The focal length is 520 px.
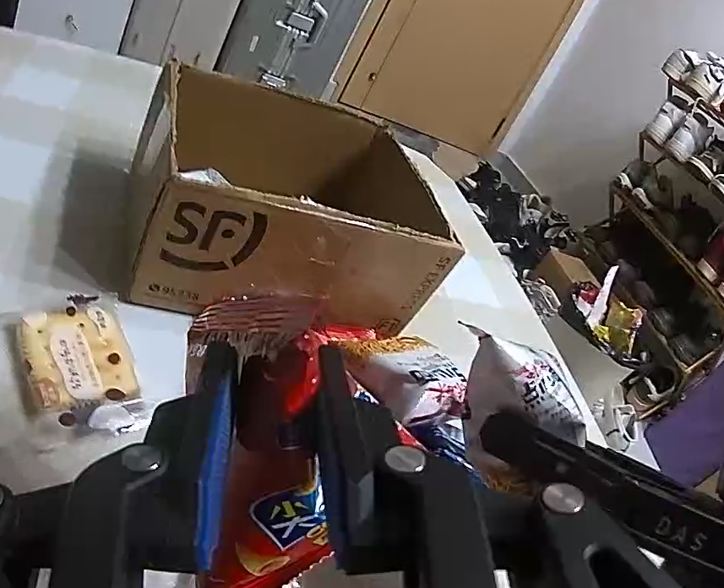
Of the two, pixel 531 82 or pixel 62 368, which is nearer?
pixel 62 368

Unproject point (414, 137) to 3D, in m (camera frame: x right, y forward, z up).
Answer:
(0.309, 2.815, 0.868)

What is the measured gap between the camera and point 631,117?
2.27 meters

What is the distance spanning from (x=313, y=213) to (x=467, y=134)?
292.1 cm

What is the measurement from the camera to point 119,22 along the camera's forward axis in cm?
143.7

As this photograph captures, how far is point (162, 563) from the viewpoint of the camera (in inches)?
2.52

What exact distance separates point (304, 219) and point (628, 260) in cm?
203.0

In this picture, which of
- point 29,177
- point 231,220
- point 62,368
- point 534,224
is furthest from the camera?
point 534,224

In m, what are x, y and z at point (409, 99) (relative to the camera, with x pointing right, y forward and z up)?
(0.284, 2.717, 1.060)

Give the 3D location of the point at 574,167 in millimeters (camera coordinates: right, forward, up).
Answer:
(1189, 2634, 648)

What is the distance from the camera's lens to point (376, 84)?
259.3 cm

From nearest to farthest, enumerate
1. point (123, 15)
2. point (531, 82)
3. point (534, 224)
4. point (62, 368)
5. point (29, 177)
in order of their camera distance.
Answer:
1. point (62, 368)
2. point (29, 177)
3. point (123, 15)
4. point (534, 224)
5. point (531, 82)

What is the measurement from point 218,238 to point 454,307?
1.042 ft

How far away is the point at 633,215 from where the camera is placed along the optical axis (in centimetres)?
204.7

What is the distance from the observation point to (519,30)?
252.8 cm

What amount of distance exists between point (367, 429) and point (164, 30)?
1.81 metres

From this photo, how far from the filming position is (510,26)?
8.209 feet

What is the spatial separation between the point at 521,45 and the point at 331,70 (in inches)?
56.49

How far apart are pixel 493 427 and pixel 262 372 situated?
0.17 m

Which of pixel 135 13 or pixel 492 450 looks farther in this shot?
pixel 135 13

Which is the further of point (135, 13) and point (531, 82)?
point (531, 82)

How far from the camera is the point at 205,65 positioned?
164.2cm

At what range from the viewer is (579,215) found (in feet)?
8.44
